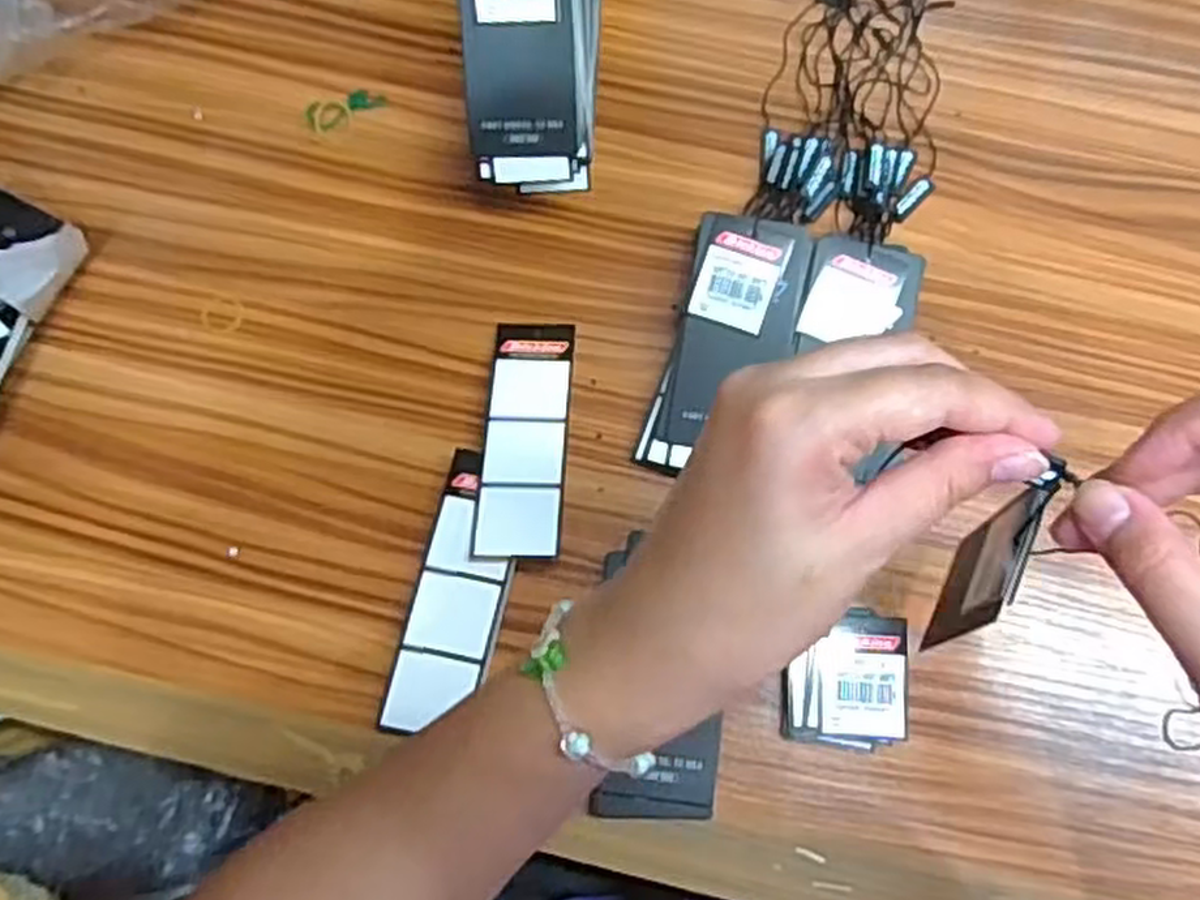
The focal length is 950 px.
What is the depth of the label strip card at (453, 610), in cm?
40.4
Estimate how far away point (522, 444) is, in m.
0.43
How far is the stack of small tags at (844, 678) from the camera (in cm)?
40.8
